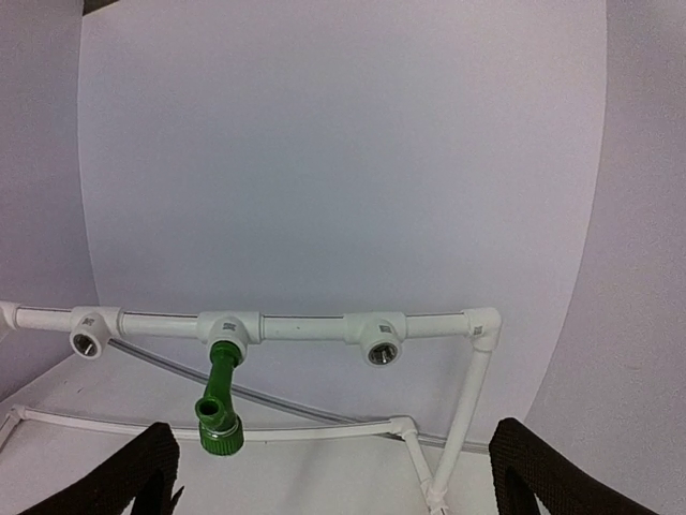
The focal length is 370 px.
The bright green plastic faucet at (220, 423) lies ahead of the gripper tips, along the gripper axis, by 107 mm.
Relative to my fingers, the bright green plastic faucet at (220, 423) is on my left.
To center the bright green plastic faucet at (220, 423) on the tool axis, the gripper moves 88 mm left and 133 mm down.
